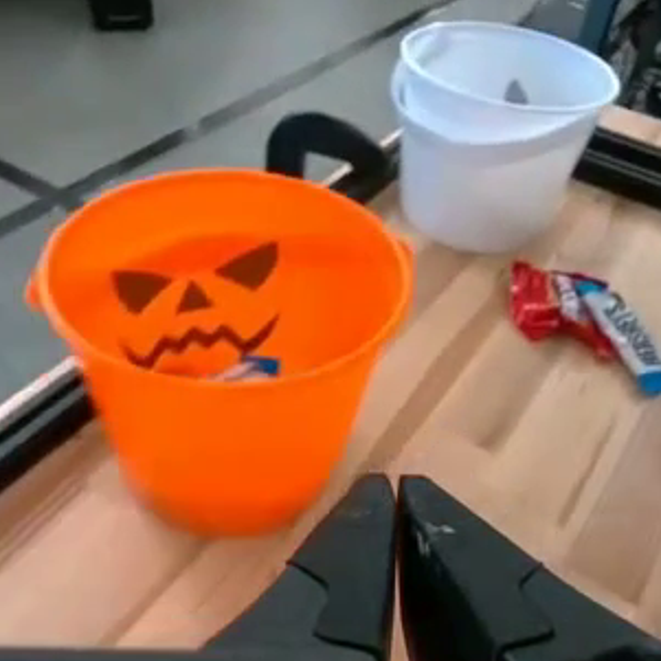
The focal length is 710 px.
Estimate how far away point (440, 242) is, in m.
0.518
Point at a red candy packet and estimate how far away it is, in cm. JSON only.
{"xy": [545, 304], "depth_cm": 45.6}
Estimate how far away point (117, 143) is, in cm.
234.9
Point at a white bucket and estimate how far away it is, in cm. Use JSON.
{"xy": [501, 82], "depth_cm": 54.3}
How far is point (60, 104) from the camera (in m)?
2.507
